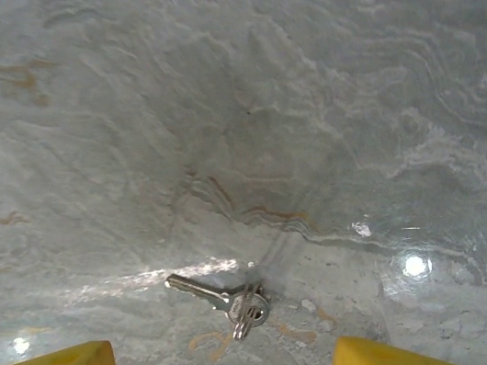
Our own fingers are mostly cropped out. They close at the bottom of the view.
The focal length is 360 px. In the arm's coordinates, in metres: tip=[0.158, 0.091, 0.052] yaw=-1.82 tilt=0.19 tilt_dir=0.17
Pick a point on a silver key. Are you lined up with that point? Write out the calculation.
Silver key: at (220, 298)
Going straight down, the gripper lands at: (233, 285)
Gap right in the picture ~ -0.005 m
Gap up in the picture ~ -0.005 m
Picture right, in the arm's axes = (cos(yaw), sin(yaw)) = (cos(-1.82), sin(-1.82)) = (-0.247, -0.969)
Picture up, in the arm's axes = (-sin(yaw), cos(yaw)) = (0.969, -0.247)
Move = gap right * picture right + gap up * picture up = -0.005 * (-0.247, -0.969) + (-0.005) * (0.969, -0.247) = (-0.004, 0.006) m
New position = tip + move = (0.158, 0.091) + (-0.004, 0.006) = (0.154, 0.097) m
Length of the move = sqrt((-0.004)**2 + 0.006**2) = 0.007 m
Lined up (within 0.02 m)? 0.007 < 0.02, so yes
